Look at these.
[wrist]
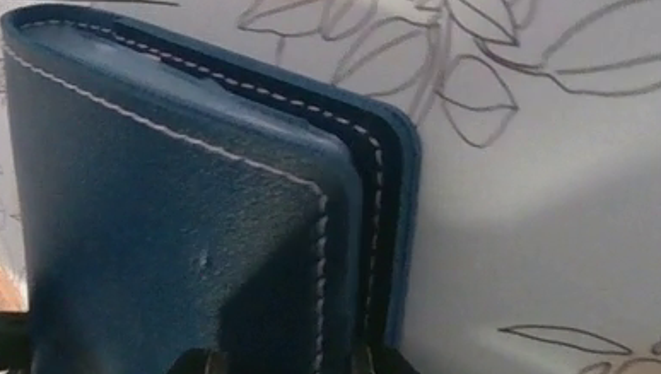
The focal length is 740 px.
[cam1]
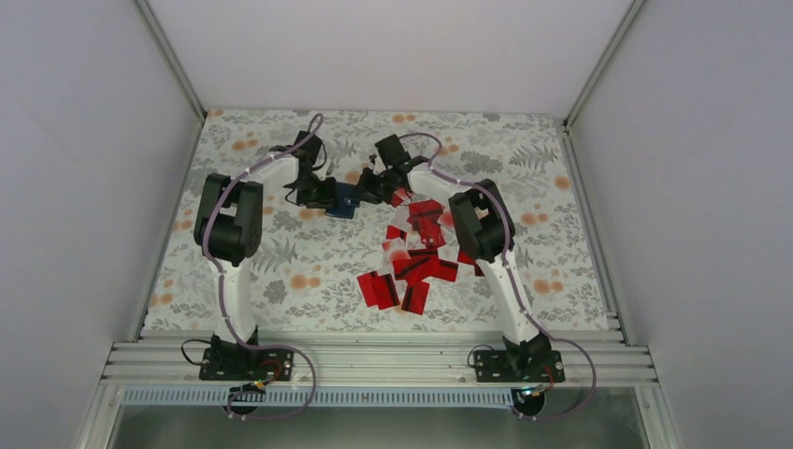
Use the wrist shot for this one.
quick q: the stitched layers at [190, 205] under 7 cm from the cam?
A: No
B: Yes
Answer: A
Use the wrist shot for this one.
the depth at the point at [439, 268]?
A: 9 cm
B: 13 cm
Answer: A
